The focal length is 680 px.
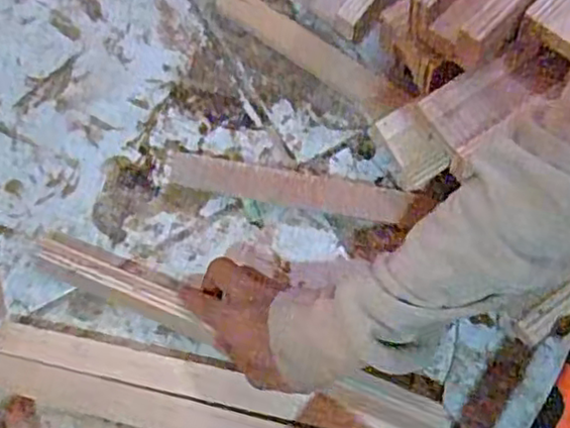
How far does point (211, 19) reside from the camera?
65.1 cm

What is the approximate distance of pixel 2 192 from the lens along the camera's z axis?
0.607 meters

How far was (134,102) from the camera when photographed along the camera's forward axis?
62.6 centimetres

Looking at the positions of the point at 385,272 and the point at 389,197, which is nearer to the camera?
the point at 385,272

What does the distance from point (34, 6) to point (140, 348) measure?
0.355 metres

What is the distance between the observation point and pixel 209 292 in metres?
0.508

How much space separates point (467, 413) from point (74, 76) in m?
0.453

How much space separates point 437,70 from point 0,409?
1.389 ft

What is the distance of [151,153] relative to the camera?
60.7cm

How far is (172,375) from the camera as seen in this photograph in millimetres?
529

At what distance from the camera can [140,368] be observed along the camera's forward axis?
1.751 feet

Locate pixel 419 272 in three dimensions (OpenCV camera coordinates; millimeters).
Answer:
(78, 33, 392)

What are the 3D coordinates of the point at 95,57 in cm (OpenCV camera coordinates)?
(-17.8, -14.8, 64.4)

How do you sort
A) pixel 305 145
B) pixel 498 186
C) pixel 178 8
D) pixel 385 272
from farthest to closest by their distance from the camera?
pixel 178 8, pixel 305 145, pixel 385 272, pixel 498 186

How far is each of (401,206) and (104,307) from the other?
256 millimetres

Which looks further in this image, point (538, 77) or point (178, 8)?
point (178, 8)

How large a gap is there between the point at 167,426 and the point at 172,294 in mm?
97

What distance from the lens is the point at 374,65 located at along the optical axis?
1.983 feet

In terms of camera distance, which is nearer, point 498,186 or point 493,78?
point 498,186

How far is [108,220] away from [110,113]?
0.103 m

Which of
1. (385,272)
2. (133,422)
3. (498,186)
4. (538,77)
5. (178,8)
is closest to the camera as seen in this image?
(498,186)

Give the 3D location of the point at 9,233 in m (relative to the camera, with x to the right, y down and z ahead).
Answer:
(-0.233, 0.016, 0.593)

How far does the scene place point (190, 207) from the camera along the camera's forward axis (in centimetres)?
58.6
